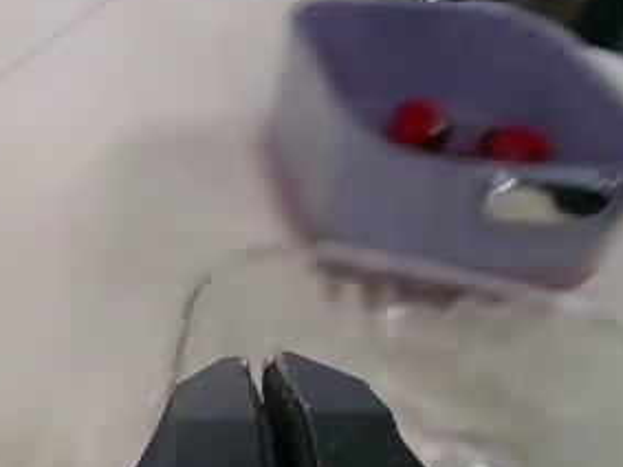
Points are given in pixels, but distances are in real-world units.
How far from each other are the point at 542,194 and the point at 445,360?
73mm

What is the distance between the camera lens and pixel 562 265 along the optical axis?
1.272ft

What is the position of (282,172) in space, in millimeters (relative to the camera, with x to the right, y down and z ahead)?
(-14, -29, 425)

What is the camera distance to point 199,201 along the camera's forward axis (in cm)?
39.5

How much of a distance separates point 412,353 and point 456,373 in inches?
0.73

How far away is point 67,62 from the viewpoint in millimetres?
465

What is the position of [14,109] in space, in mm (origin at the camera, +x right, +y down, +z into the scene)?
(-146, -62, 418)

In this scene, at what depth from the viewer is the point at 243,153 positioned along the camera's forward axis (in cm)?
43.6

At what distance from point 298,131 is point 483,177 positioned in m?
0.096

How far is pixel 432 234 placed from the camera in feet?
1.150

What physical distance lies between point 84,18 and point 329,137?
22.3cm

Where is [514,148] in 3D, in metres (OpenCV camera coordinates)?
(0.095, -0.040, 0.441)

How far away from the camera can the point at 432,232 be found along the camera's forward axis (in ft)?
1.147

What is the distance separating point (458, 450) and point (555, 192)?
0.345ft

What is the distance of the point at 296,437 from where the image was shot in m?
0.074

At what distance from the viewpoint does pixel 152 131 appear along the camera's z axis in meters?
0.432

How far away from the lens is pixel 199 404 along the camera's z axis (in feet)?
0.260

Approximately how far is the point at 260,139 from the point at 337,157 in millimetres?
105
